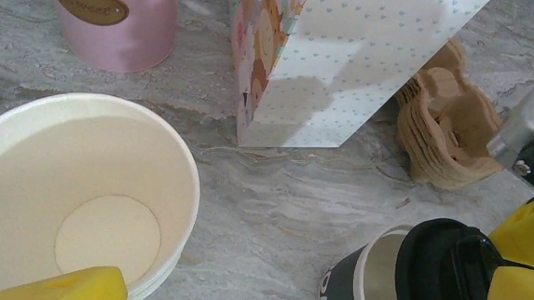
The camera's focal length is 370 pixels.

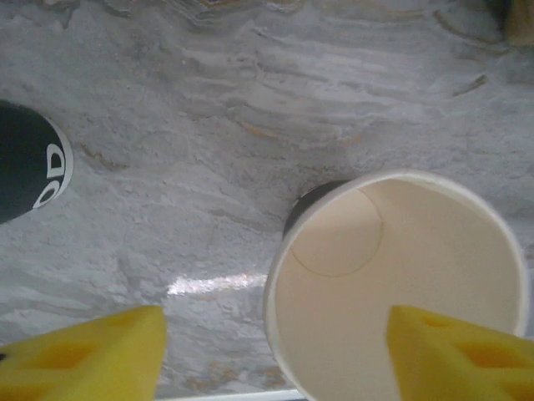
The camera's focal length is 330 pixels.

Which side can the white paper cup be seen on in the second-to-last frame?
left
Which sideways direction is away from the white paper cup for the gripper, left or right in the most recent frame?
left
